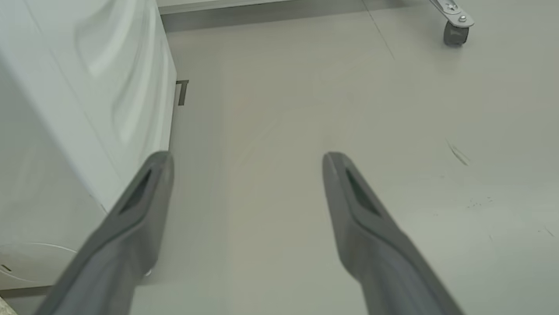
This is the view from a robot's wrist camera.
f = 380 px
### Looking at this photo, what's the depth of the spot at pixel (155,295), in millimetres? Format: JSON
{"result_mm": 432}

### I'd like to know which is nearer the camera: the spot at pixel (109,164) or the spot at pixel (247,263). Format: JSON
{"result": "spot at pixel (109,164)"}

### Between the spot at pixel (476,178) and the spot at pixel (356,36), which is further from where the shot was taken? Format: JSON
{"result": "spot at pixel (356,36)"}

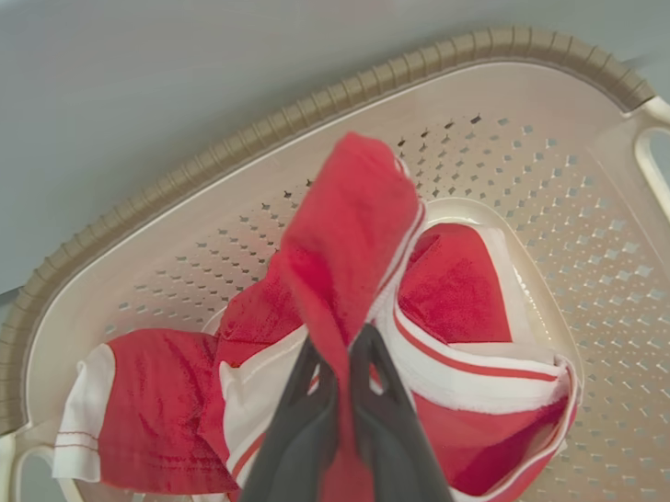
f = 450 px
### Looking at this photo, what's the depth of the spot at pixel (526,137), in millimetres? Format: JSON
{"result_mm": 203}

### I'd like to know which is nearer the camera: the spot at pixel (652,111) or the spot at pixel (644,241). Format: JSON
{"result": "spot at pixel (652,111)"}

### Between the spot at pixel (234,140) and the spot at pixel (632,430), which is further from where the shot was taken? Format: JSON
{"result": "spot at pixel (632,430)"}

